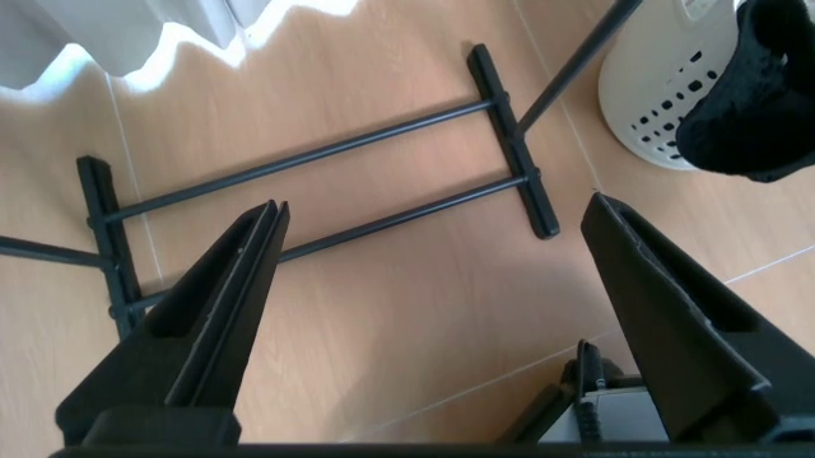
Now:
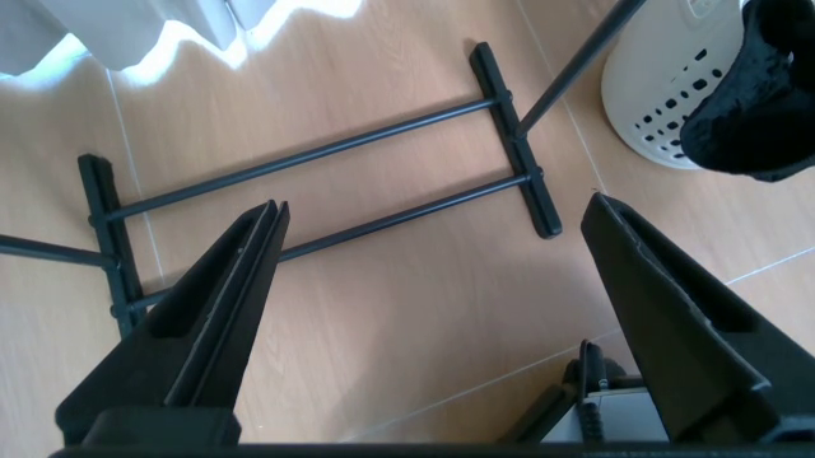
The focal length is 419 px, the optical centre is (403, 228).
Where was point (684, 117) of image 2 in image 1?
[680, 118]
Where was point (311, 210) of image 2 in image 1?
[310, 211]
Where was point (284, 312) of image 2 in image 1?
[283, 313]
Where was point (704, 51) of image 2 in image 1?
[699, 53]
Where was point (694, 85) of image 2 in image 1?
[690, 87]
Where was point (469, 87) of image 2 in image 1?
[466, 88]
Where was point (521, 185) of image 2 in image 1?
[519, 186]
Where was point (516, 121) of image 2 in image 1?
[513, 122]
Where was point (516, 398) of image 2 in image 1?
[514, 399]
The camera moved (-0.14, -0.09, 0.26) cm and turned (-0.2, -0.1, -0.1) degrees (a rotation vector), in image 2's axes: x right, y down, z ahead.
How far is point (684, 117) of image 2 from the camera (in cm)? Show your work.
Match in image 1: (680, 118)
Lens distortion: small
With the camera's turn undone = (680, 118) rotated by (0.2, 0.1, 0.1) degrees = (682, 117)
Shift in x = 682 - 684 = -2 px, too small to triangulate
Estimated depth ≈ 66.2 cm
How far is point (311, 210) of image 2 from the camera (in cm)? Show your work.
Match in image 1: (310, 211)
Lens distortion: small
With the camera's turn undone = (310, 211) rotated by (0.2, 0.1, 0.1) degrees = (311, 209)
Shift in y = 209 - 210 = -1 px, too small to triangulate
Estimated depth ≈ 77.4 cm
